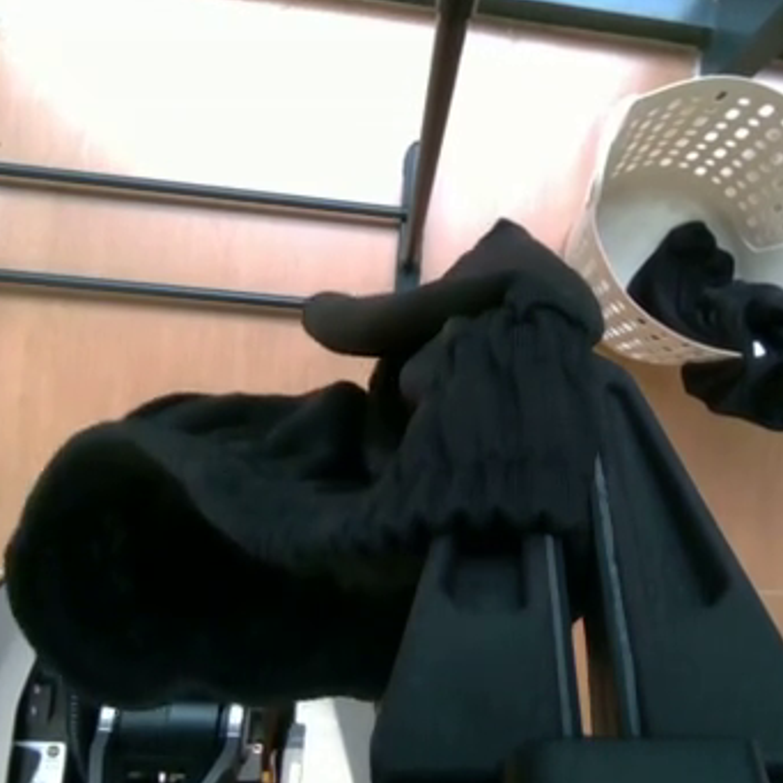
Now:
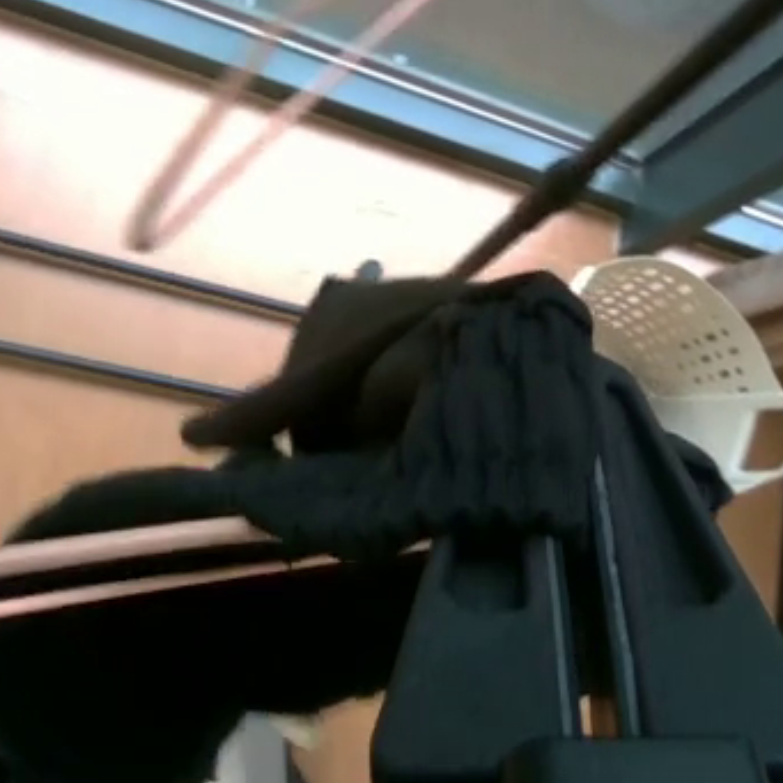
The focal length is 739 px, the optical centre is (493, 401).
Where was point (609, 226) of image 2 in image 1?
[688, 61]
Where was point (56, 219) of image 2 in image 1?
[104, 149]
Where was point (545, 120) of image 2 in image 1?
out of view
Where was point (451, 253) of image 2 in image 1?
[505, 121]
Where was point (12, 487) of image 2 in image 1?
[105, 414]
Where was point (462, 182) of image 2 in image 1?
[509, 39]
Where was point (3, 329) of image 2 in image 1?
[74, 265]
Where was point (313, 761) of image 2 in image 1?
hidden
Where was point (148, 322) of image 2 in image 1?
[204, 240]
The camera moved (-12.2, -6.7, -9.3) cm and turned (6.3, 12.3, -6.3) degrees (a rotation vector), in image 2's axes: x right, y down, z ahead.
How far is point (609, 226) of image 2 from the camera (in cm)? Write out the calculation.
Match in image 1: (688, 61)
Lens distortion: small
Without the rotation = (688, 61) rotated by (-6.3, -12.3, 6.3) degrees = (550, 178)
Parallax in x = 550 - 609 = -59 px
Pixels from centre = 550 - 493 = 57 px
Depth = (focal length * move right - pixels from centre * move ahead) / parallax = (739 * (-12.2) - 57 * (-9.3)) / (-59) = (-9015.8 - (-530.1)) / (-59) = -8485.7 / (-59) = 143.8 cm
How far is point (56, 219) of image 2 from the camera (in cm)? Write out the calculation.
Match in image 1: (104, 149)
Lens distortion: small
Without the rotation = (104, 149) rotated by (-6.3, -12.3, 6.3) degrees = (-76, 153)
Parallax in x = -76 - 56 = -132 px
Pixels from centre = -76 - 493 = -569 px
Depth = (focal length * move right - pixels from centre * move ahead) / parallax = (739 * (-12.2) - (-569) * (-9.3)) / (-132) = (-9015.8 - 5291.7) / (-132) = -14307.5 / (-132) = 108.4 cm
